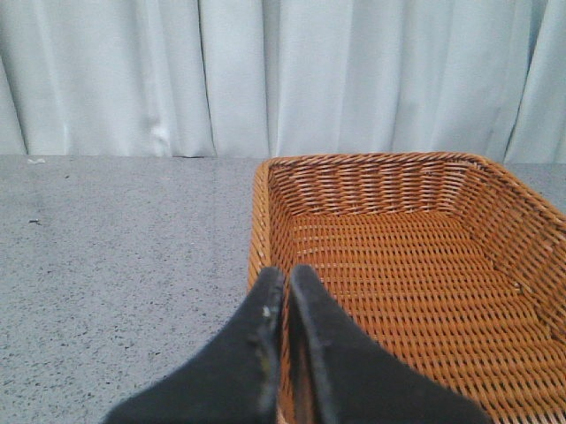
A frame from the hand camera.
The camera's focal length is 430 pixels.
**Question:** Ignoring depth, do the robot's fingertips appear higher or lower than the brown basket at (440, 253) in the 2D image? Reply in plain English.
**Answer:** In the 2D image, the robot's fingertips appear lower than the brown basket at (440, 253).

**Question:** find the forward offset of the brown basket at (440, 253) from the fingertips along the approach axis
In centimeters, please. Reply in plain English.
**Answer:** The remaining forward travel before the fingers are even with the brown basket is 25.3 centimeters.

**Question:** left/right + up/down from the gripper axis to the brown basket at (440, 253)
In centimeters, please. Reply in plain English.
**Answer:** Aligning the claw with the brown basket at (440, 253) in gripper coordinates takes 14.6 centimeters right and 11.7 centimeters down.

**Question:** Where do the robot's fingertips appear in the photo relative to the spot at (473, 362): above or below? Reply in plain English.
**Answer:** The robot's fingertips appear above the spot at (473, 362) in the photo.

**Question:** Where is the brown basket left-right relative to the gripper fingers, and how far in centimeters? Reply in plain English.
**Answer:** The side-to-side move that centers the gripper on the brown basket is 14.6 centimeters right.

